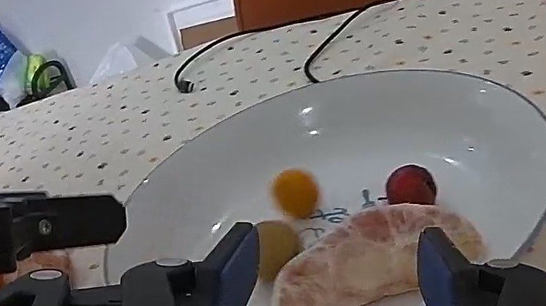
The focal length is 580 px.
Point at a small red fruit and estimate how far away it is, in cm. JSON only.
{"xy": [411, 183], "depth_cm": 25.5}
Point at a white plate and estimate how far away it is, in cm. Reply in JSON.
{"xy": [489, 148], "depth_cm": 27.0}
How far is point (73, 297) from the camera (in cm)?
8.5
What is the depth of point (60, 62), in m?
1.969
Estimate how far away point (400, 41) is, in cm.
47.1
